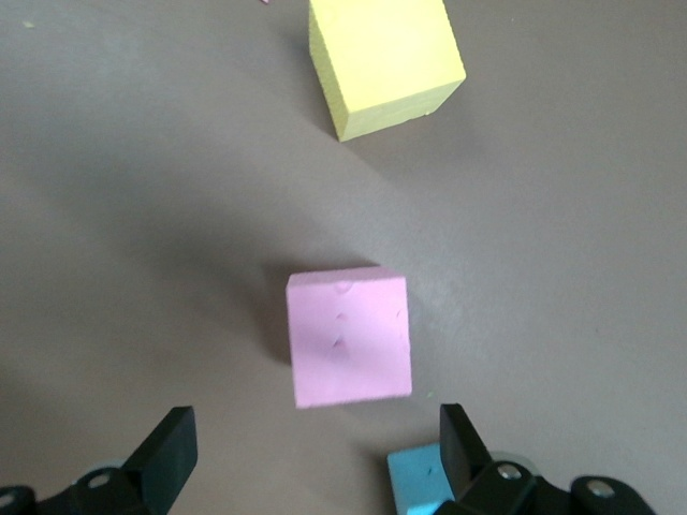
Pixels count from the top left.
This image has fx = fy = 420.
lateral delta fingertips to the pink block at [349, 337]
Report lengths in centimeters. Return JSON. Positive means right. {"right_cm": 1.3}
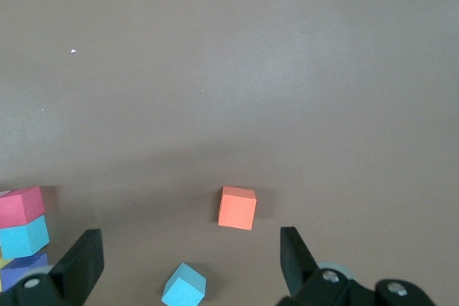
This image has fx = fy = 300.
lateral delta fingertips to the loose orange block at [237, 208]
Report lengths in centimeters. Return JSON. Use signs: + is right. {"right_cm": 6.0}
